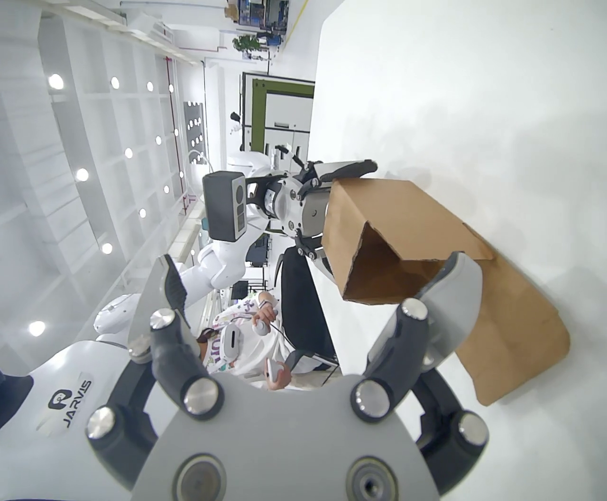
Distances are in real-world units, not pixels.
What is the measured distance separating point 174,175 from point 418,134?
823.9 centimetres

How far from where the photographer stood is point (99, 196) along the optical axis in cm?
466.2

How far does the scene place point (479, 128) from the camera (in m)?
0.150

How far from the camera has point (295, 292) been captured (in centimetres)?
84.3

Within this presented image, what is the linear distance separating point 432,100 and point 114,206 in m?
6.474

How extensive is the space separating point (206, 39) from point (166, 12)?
122.5 centimetres

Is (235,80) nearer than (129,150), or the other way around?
(129,150)

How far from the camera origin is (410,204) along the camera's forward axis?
182mm

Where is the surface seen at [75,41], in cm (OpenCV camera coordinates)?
(-419.8, -369.2, 370.9)

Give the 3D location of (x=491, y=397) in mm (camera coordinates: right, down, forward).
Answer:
(126, 104, 133)

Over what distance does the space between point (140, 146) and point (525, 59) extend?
7360mm

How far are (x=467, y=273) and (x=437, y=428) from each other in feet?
0.173

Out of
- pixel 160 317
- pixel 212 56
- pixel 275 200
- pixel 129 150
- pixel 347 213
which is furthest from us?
pixel 212 56

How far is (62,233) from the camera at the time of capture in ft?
12.879

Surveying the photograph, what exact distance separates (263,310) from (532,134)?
3.305 feet

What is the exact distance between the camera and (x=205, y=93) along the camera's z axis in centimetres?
640.8

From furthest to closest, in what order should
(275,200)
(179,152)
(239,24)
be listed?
1. (179,152)
2. (239,24)
3. (275,200)

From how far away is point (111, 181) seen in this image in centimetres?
490.4

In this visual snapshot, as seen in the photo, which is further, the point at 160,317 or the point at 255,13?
the point at 255,13

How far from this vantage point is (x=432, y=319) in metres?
0.075

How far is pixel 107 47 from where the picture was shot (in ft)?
14.469

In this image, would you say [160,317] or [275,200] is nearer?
[160,317]

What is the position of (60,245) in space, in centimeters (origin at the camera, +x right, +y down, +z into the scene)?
(-438.1, 14.7, 388.3)
